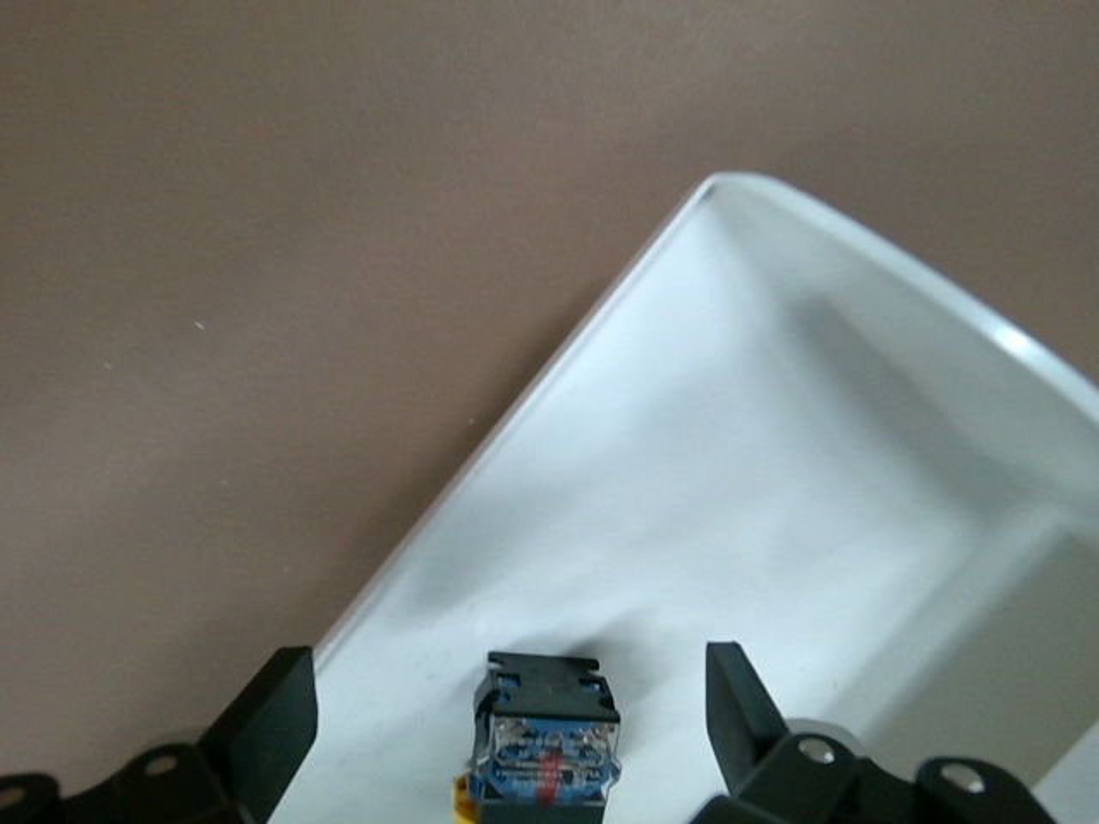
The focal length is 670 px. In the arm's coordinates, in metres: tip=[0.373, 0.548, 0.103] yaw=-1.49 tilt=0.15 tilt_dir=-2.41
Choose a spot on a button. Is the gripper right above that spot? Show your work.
Button: pixel (546, 730)
Where the gripper would land: (506, 611)
Offset right in the image ≈ 0.009 m
Offset up in the image ≈ -0.017 m
Image right, in the arm's axes = (cos(yaw), sin(yaw)) = (cos(-1.49), sin(-1.49)) = (0.081, -0.997)
Image up, in the arm's axes = (-sin(yaw), cos(yaw)) = (0.997, 0.081)
Move = offset right * image right + offset up * image up = 0.009 * (0.081, -0.997) + (-0.017) * (0.997, 0.081) = (-0.016, -0.010) m
New position = tip + move = (0.373, 0.548) + (-0.016, -0.010) = (0.357, 0.538) m
Distance to move = sqrt((-0.016)^2 + (-0.010)^2) = 0.019 m
Lined up (within 0.02 m)? 0.019 < 0.02, so yes
